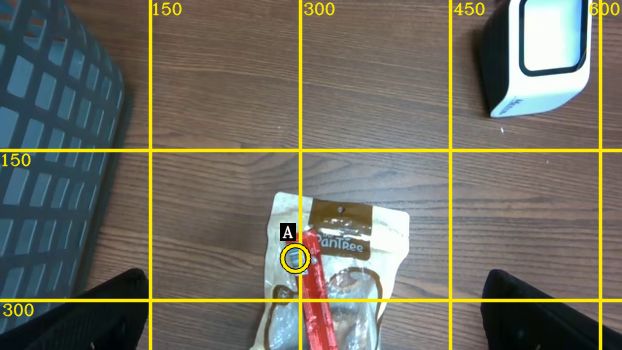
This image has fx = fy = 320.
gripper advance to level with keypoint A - 18.4 cm
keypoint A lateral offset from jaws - left 1.6 cm
